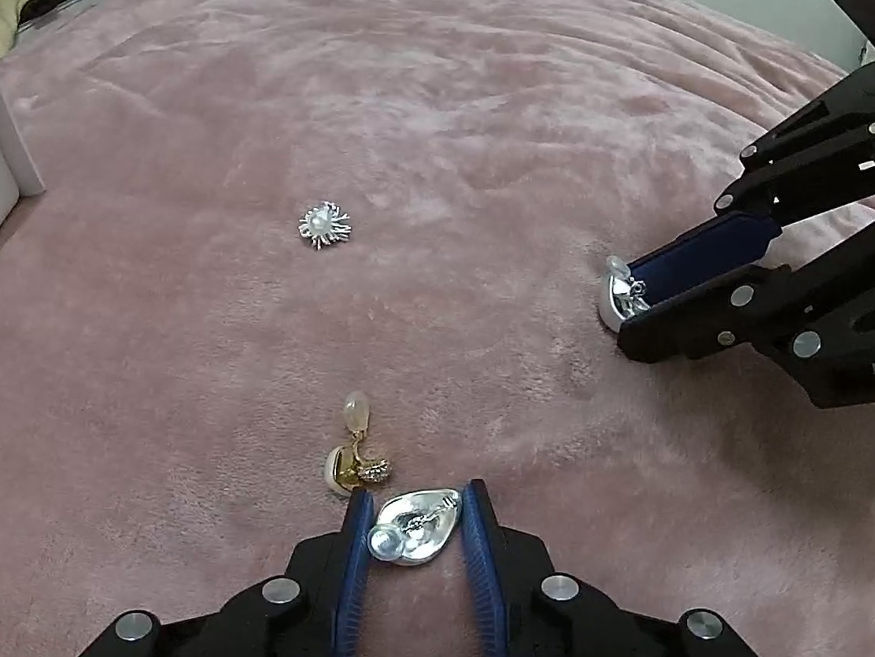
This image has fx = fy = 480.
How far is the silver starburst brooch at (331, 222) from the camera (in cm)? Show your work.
True size ≈ 2.0 cm
Endpoints: (299, 233), (349, 217)
Apparent size = √((349 − 299)² + (233 − 217)²) = 52 px
Distance from the camera = focal length × true size ÷ apparent size = 480 × 2.0 ÷ 52 = 18.5 cm
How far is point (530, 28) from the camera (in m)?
0.319
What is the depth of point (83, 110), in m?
0.252
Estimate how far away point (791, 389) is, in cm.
12.4
